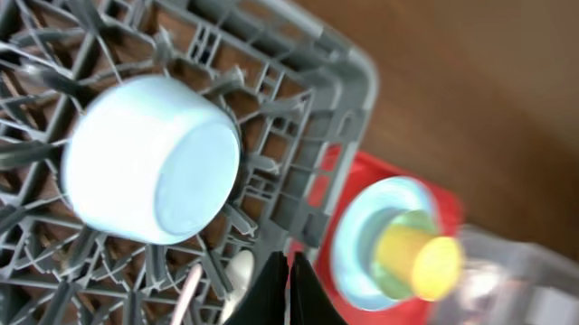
**Question:** How much jaw opening does the light blue bowl at (148, 158) require?
**Answer:** ~0.105 metres

**Question:** From the grey dishwasher rack at (348, 99), how far is the white spoon at (237, 270)?
**Answer:** ~0.195 metres

**Question:** how far away is the white spoon at (237, 270) from the camera in this shot
**Answer:** ~0.287 metres

**Question:** Who's closer to the camera, the light blue bowl at (148, 158) or the grey dishwasher rack at (348, 99)?
**Answer:** The light blue bowl

